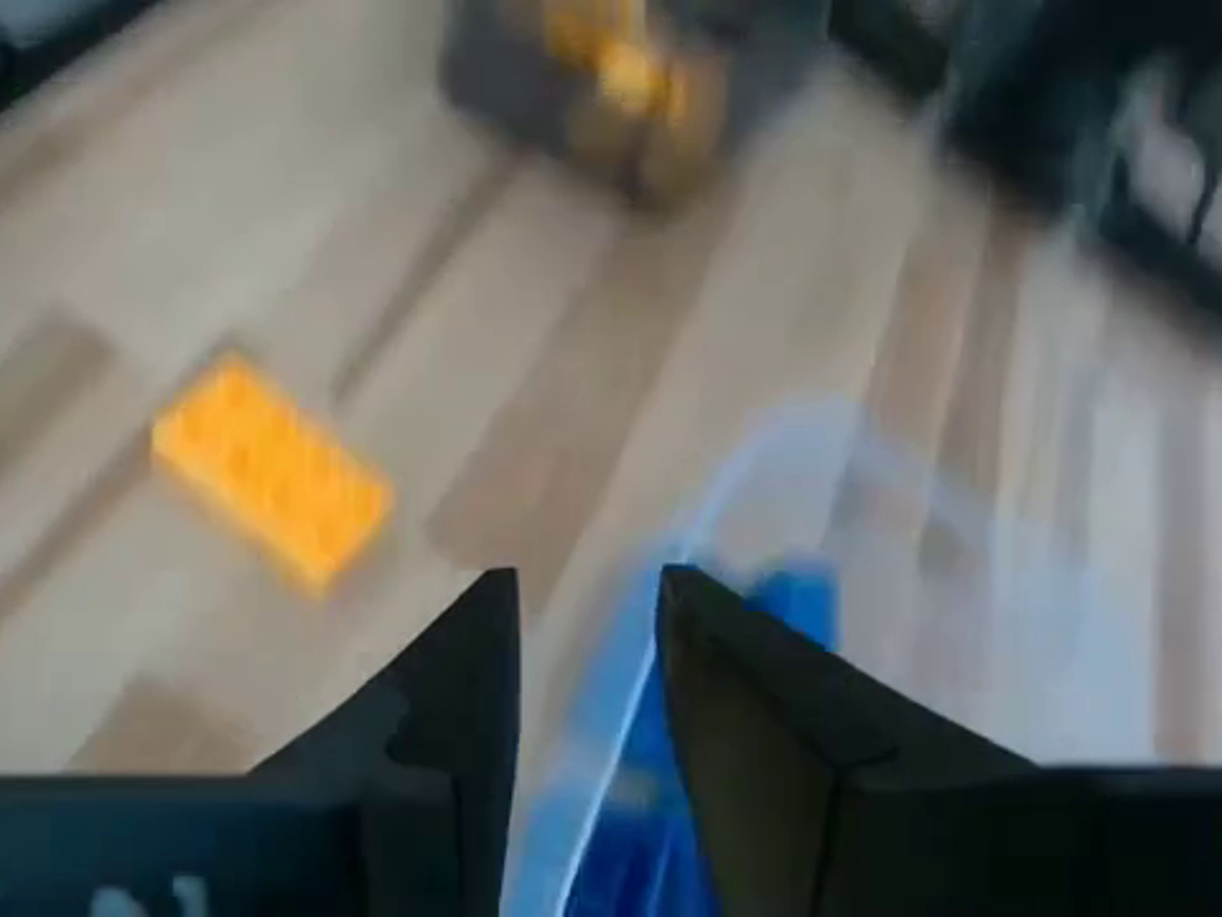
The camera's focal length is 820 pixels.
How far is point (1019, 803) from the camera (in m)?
0.040
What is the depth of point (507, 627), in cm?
8.7
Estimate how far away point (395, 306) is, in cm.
28.8
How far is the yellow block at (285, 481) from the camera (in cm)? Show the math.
Actual size ≈ 6.4 cm
Edge pixels: (185, 395), (363, 548)
Size in pixels = √((363 − 185)² + (548 − 395)²) = 235 px
Distance from the camera = focal length × actual size / size in pixels = 820 × 6.4 / 235 = 22.3 cm
